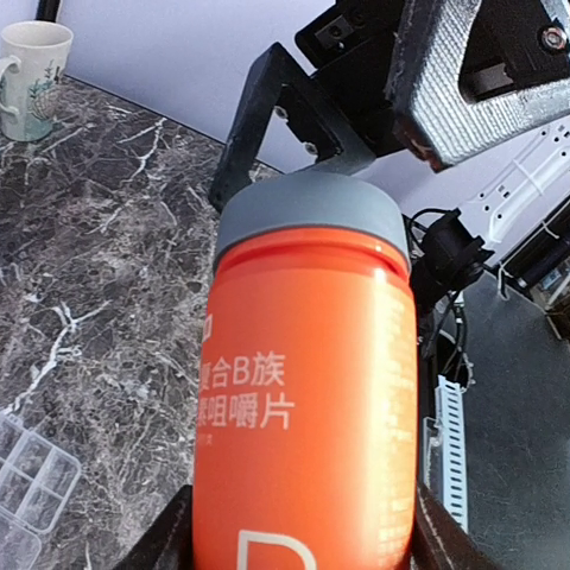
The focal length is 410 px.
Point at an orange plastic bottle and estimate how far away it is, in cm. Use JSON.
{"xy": [306, 451], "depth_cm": 6.5}
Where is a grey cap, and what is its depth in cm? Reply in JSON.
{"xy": [306, 198], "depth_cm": 8.6}
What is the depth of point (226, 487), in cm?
6.7
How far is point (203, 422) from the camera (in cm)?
7.7
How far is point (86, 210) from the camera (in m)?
0.41
